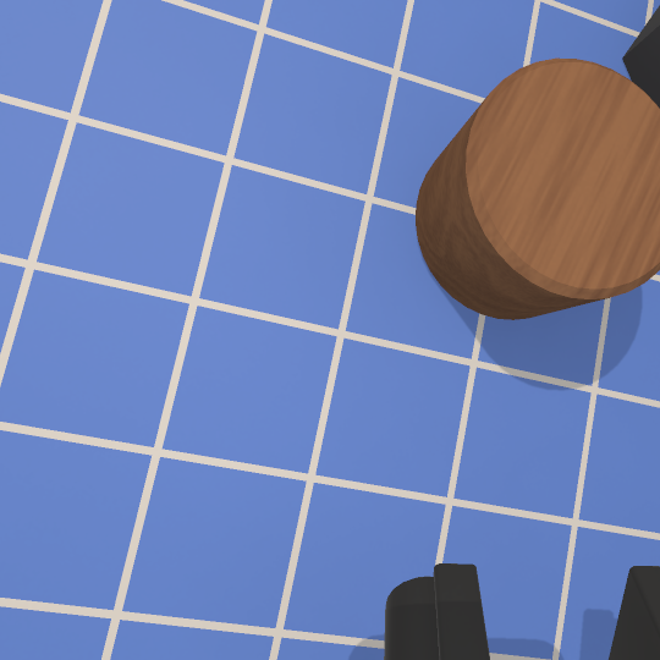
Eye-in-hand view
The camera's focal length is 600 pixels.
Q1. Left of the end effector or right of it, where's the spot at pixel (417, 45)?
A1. Left.

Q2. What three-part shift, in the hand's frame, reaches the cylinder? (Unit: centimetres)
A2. Right: 0.2 centimeters / up: 5.8 centimeters / forward: 3.0 centimeters.

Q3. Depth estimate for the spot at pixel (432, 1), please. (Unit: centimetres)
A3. 12.4 centimeters.

